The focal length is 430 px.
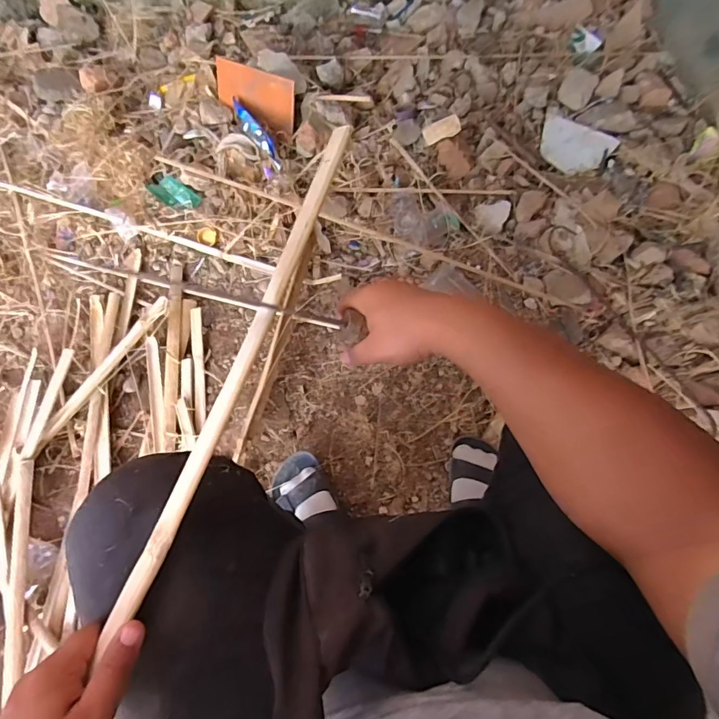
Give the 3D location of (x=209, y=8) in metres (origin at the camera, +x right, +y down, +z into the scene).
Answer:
(-0.390, -0.909, 1.117)

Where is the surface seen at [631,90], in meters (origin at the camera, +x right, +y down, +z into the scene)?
(0.633, -0.625, 1.001)

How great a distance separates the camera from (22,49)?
43.21 inches

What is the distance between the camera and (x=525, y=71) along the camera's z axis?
103.2 cm

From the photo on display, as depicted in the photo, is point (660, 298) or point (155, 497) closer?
point (155, 497)

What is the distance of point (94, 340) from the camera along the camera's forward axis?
2.890 feet

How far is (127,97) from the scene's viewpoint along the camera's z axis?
1.05 meters

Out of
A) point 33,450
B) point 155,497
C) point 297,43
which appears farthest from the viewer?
point 297,43

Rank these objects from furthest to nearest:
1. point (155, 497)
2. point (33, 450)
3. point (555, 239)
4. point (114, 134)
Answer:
1. point (114, 134)
2. point (555, 239)
3. point (33, 450)
4. point (155, 497)

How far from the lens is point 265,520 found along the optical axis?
0.43 m

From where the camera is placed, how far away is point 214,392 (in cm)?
84.1

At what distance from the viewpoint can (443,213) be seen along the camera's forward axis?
0.88 metres

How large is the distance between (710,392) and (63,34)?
164.5 centimetres

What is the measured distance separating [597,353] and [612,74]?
2.345 feet

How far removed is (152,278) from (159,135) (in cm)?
33.5

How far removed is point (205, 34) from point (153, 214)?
0.54m

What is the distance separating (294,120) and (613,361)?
0.83m

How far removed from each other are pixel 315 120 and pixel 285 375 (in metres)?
0.54

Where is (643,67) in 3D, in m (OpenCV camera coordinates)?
(0.686, -0.704, 1.040)

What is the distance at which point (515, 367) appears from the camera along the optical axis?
1.066 ft

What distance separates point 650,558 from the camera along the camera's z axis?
0.27 metres

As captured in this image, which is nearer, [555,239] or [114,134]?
[555,239]

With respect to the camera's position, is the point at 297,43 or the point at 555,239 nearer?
the point at 555,239
